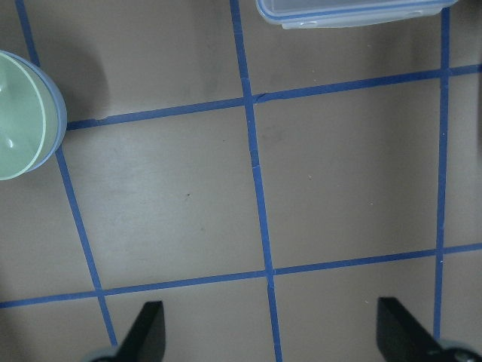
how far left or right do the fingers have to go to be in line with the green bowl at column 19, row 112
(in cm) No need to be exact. 28 centimetres left
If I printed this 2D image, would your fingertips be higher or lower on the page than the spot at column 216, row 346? higher
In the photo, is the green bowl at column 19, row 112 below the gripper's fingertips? no
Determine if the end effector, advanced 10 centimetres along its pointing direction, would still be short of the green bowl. yes
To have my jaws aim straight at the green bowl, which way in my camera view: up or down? up
